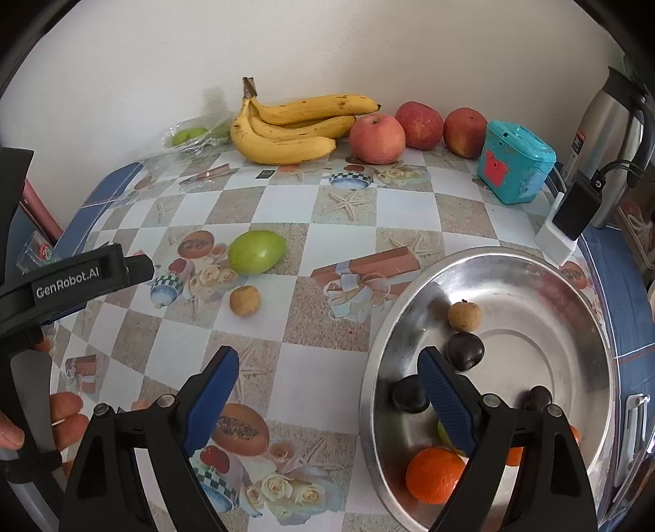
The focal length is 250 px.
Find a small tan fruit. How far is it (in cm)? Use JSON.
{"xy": [245, 301], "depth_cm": 19.2}
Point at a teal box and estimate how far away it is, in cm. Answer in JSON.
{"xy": [514, 162], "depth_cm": 19.6}
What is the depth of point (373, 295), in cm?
20.2
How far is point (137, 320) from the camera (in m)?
0.21
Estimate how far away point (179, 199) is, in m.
0.31
